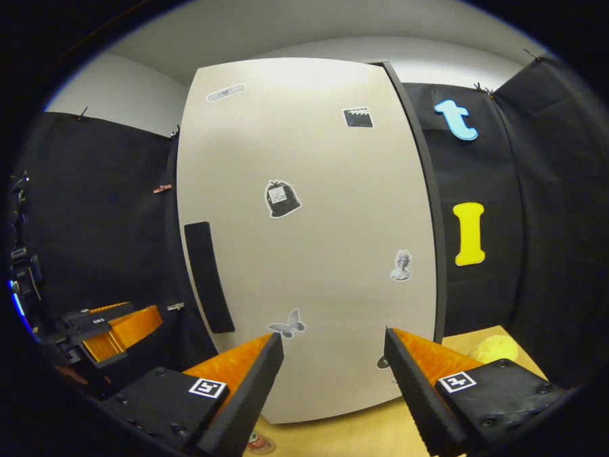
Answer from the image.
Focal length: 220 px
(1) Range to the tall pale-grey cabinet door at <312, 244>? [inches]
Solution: I'd say 10.3 in.
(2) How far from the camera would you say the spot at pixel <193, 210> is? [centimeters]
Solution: I'd say 29.3 cm.
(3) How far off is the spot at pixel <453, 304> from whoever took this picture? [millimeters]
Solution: I'd estimate 522 mm.
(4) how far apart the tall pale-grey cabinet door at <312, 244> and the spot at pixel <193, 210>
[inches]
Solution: The distance is about 7.3 in.
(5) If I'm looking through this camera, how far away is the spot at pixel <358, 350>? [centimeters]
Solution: Approximately 26.0 cm.
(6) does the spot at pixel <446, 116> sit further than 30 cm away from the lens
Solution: yep
